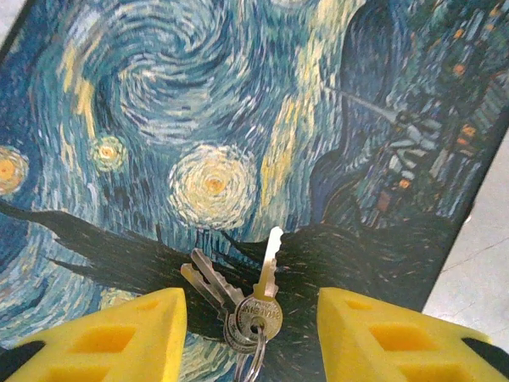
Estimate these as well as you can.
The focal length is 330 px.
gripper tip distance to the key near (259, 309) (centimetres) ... 2.4
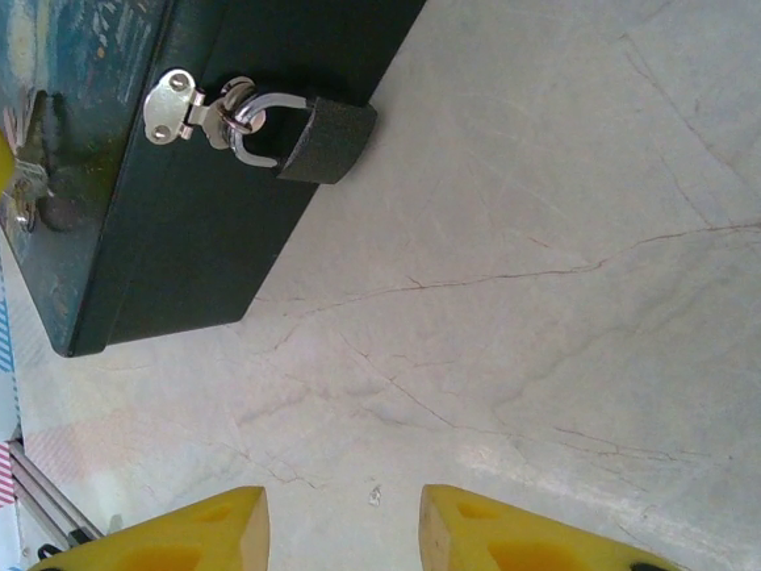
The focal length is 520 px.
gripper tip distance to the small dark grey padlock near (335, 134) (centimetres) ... 12.5
